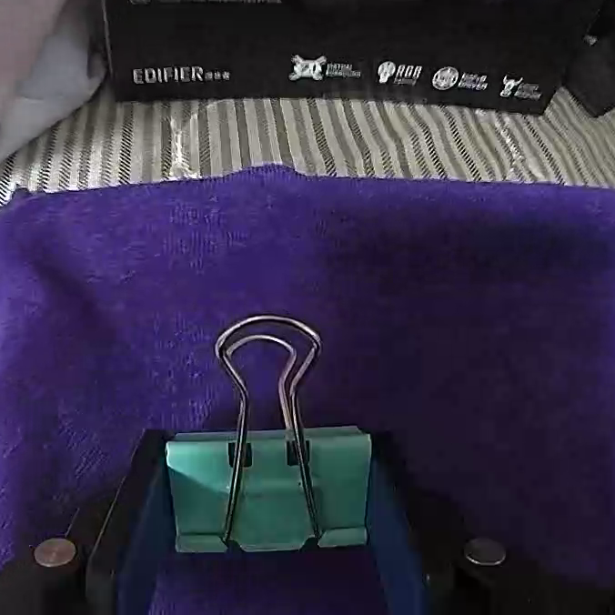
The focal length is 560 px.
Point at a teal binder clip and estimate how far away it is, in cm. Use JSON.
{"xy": [254, 490], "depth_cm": 10.9}
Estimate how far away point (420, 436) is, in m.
0.155
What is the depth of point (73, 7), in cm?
18.1
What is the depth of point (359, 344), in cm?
16.7
